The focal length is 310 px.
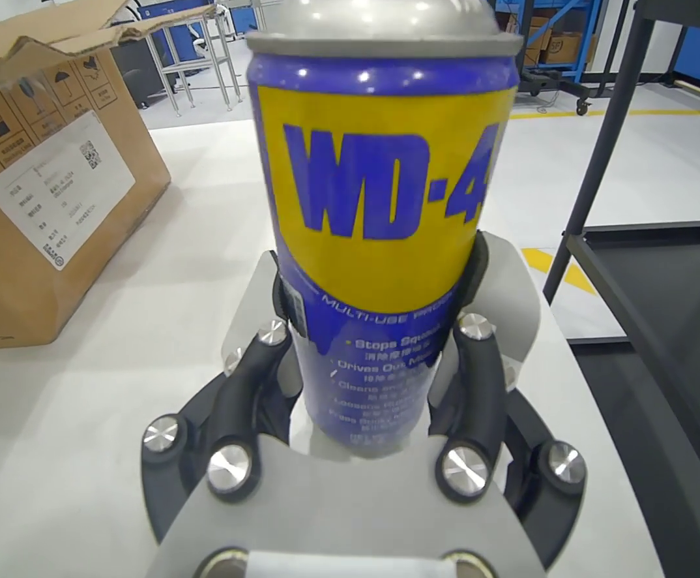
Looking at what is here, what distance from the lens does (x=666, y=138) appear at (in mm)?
1564

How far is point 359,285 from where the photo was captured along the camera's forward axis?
0.265 ft

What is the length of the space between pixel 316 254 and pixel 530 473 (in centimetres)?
7.3

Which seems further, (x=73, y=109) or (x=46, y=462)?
(x=73, y=109)

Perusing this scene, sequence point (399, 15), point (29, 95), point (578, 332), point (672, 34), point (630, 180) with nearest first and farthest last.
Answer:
point (399, 15)
point (29, 95)
point (578, 332)
point (630, 180)
point (672, 34)

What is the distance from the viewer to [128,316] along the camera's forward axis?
234 mm

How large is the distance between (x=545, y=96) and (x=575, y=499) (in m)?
3.035

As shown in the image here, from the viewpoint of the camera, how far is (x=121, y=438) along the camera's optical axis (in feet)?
0.574

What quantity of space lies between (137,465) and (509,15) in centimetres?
338.0

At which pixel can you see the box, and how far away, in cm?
(39, 196), 21.0 cm

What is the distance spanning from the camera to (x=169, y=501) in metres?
0.067

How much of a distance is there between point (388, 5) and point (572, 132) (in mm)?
2362

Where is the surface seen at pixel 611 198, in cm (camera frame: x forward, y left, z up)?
(125.5, -115.1, 38.9)

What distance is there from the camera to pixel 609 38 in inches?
82.78

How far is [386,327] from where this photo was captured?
0.294 feet

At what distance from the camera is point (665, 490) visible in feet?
1.797

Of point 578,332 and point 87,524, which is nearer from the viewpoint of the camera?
point 87,524

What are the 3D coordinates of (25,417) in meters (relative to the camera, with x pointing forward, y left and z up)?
(0.187, 0.199, -0.080)
